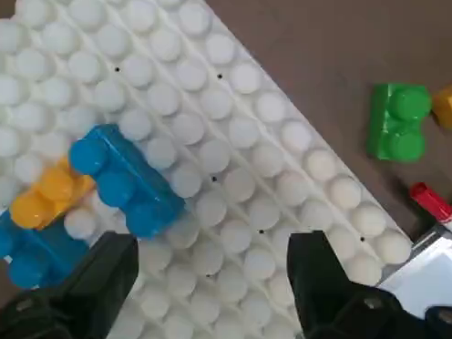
### Along the camera's left-right direction, which way would the white baseplate have to move to get closer to the green block at (395, 120): right or left?
Right

### Which is nearer the left edge of the frame, the green block at (395, 120) or the white baseplate?
The white baseplate

